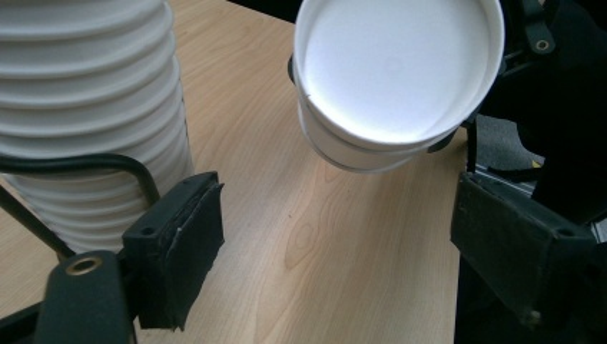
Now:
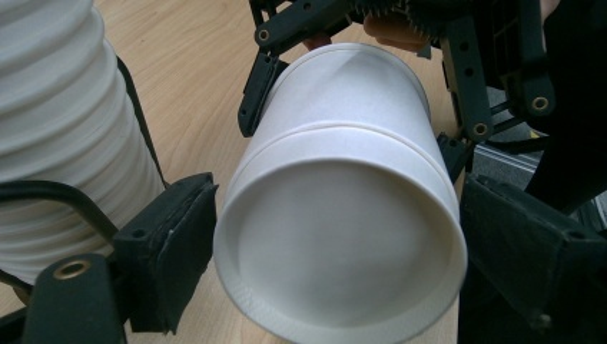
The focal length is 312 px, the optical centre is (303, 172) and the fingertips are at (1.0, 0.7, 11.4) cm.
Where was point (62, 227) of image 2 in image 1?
[124, 199]
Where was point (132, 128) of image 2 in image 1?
[181, 125]
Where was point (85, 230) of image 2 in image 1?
[142, 203]
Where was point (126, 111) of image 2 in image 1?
[180, 111]
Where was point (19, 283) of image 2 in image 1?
[66, 251]
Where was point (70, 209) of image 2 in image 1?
[135, 183]
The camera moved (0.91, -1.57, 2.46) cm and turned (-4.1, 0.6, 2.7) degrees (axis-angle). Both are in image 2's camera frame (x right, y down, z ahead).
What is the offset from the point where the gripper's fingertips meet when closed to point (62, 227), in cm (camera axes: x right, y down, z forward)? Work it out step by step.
Match in image 1: (124, 199)
Lens distortion: small
Without the rotation = (124, 199) rotated by (4.1, -0.6, -2.7) degrees = (121, 185)
Shift in x = 121 - 62 = 59 px
Pixels from centre = 121 - 303 = -182 px
Depth = (focal length * move right - pixels from centre * move ahead) / shift = (312 * 0.91 - (-182) * 2.46) / 59 = (283.92 - (-447.72)) / 59 = 731.64 / 59 = 12.4 cm
Right of the camera = (x - centre x) * depth / focal length = (62 - 303) * 12.4 / 312 = -9.6 cm
Down from the camera = (y - centre y) * depth / focal length = (227 - 172) * 12.4 / 312 = 2.2 cm
Offset = (right, down, depth) - fingertips = (-9.6, 2.2, 12.4) - (1.0, 0.7, 11.4) = (-10.6, 1.5, 1.0) cm
Between the fingers? no
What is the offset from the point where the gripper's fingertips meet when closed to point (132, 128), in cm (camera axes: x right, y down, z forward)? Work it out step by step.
Match in image 1: (181, 125)
Lens distortion: small
Without the rotation = (181, 125) rotated by (4.1, -0.6, -2.7) degrees = (173, 108)
Shift in x = 173 - 132 = 41 px
Pixels from centre = 173 - 303 = -130 px
Depth = (focal length * move right - pixels from centre * move ahead) / shift = (312 * 0.91 - (-130) * 2.46) / 41 = (283.92 - (-319.8)) / 41 = 603.72 / 41 = 14.7 cm
Right of the camera = (x - centre x) * depth / focal length = (132 - 303) * 14.7 / 312 = -8.1 cm
Down from the camera = (y - centre y) * depth / focal length = (128 - 172) * 14.7 / 312 = -2.1 cm
Offset = (right, down, depth) - fingertips = (-8.1, -2.1, 14.7) - (1.0, 0.7, 11.4) = (-9.1, -2.8, 3.3) cm
Between the fingers? no
